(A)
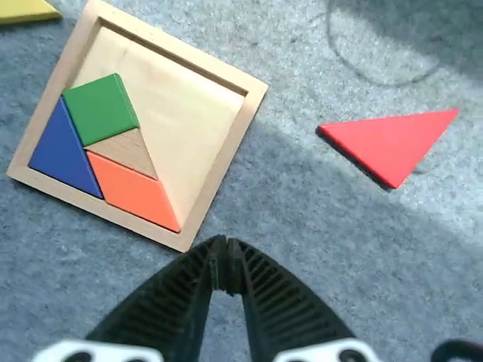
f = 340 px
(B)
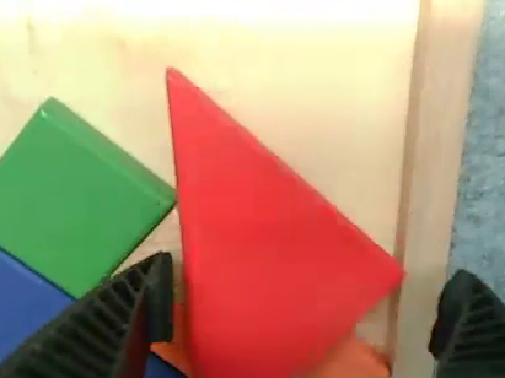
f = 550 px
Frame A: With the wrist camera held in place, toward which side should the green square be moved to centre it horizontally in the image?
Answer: right
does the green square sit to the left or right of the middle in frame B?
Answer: left
